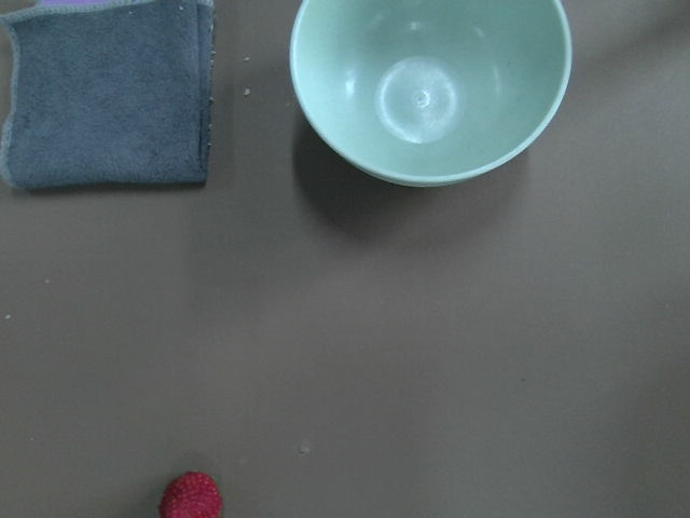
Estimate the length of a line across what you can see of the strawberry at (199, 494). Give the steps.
Actual size ≈ 2.7 cm
Opposite edges: (164, 494), (219, 494)
Size in the image = 219 − 164 = 55 px
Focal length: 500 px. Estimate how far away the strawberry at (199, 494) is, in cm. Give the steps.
Depth = focal length × actual size ÷ size in the image = 500 × 2.7 ÷ 55 = 24.5 cm
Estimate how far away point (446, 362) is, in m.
0.275
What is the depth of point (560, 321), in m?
0.273
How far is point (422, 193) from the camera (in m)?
0.289
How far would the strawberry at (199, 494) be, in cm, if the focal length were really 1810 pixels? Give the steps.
Depth = focal length × actual size ÷ size in the image = 1810 × 2.7 ÷ 55 = 88.9 cm
